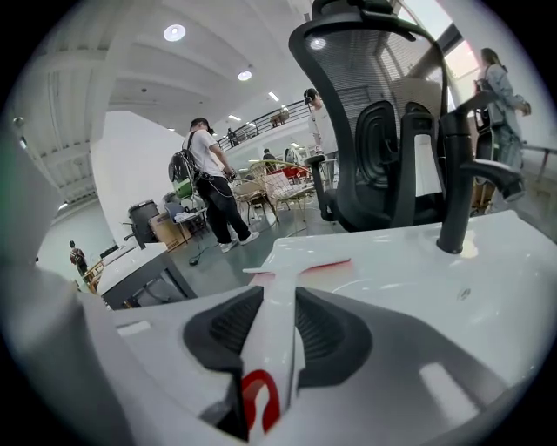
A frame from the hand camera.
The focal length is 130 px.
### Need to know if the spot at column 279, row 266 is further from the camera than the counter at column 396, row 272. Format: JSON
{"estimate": true}

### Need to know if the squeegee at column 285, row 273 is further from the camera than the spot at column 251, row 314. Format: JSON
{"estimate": true}

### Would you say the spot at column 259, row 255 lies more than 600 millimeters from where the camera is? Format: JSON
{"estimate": true}

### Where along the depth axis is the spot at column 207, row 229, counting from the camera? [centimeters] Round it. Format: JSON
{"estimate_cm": 263}

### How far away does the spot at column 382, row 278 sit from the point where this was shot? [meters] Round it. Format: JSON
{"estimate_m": 0.13}

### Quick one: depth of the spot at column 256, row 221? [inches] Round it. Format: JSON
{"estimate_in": 88}

